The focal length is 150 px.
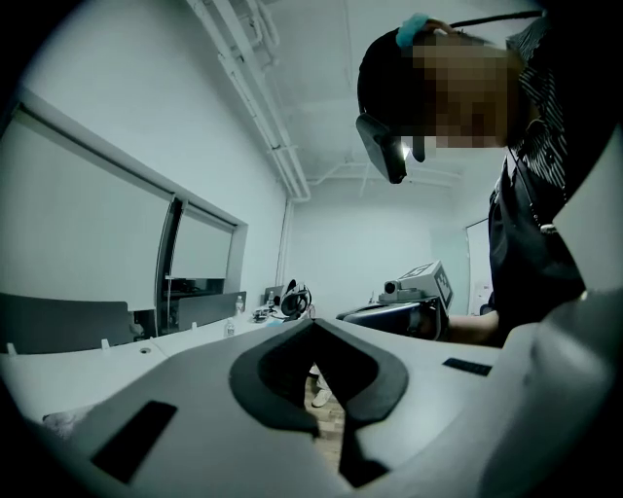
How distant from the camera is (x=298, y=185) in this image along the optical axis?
251.1cm

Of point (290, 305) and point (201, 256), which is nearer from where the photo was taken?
point (290, 305)

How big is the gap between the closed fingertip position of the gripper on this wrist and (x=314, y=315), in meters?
2.688

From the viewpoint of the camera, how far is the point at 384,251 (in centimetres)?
256.3

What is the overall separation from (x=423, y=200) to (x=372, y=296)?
228.0 cm

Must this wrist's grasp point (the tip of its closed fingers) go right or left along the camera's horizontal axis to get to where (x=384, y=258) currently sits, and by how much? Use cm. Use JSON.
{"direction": "right", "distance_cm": 130.6}

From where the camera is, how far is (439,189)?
259.0cm

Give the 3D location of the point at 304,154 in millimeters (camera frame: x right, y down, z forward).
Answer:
(-174, -1749, 2415)

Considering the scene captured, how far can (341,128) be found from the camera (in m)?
1.851

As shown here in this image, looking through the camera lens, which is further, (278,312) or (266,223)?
(266,223)

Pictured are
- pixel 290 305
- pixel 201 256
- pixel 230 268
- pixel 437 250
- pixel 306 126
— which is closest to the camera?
pixel 290 305

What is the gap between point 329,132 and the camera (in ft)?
6.374

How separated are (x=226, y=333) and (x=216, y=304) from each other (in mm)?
486

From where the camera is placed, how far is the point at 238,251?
155.9 centimetres

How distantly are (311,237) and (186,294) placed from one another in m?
2.144

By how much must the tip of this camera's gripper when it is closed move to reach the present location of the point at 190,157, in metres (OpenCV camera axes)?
(-0.905, -0.724, 0.663)

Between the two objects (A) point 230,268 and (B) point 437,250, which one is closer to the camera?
(A) point 230,268

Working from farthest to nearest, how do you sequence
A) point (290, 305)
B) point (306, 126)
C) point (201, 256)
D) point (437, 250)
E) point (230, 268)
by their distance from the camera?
point (437, 250) → point (306, 126) → point (230, 268) → point (201, 256) → point (290, 305)

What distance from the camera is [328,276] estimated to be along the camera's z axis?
8.594 feet

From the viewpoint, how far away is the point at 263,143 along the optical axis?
5.470 feet

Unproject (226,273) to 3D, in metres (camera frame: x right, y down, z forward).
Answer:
(-1.001, 0.285, 1.523)

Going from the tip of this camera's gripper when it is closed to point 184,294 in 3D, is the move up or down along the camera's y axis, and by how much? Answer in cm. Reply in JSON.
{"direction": "down", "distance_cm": 35.6}

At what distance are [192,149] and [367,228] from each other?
2.722 m

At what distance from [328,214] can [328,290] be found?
144.5cm

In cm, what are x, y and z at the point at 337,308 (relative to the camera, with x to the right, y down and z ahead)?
(42.4, 107.9, 250.8)

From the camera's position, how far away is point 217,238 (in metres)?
1.374

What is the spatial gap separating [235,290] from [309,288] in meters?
1.409
